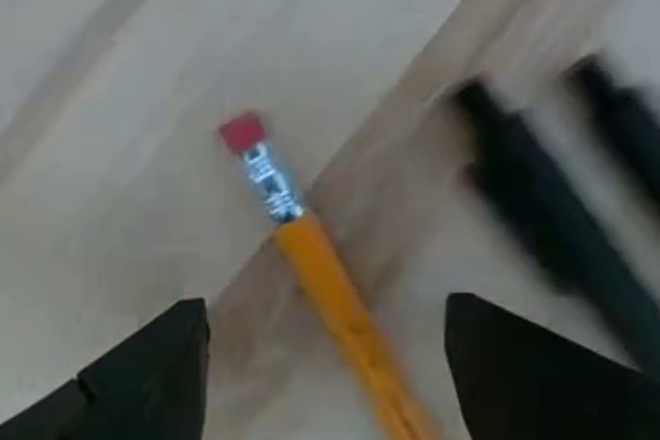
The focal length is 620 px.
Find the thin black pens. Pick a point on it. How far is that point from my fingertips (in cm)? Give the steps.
Where the fingertips would meet: pixel (322, 315), depth ≈ 11.0 cm
Thin black pens: pixel (567, 242), depth ≈ 10.7 cm
Forward = object depth - fingertip depth = 10.7 - 11.0 = -0.3 cm
Right of the fingertips ≈ 4.2 cm
Down from the fingertips ≈ -1.3 cm
Straight-line distance = √(forward² + right² + down²) = √((-0.3)² + 4.2² + (-1.3)²) = 4.4 cm
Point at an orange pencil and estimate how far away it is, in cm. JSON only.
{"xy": [347, 307], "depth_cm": 10.8}
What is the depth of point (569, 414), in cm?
6.9
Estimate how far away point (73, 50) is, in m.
0.103
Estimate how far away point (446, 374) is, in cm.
11.6
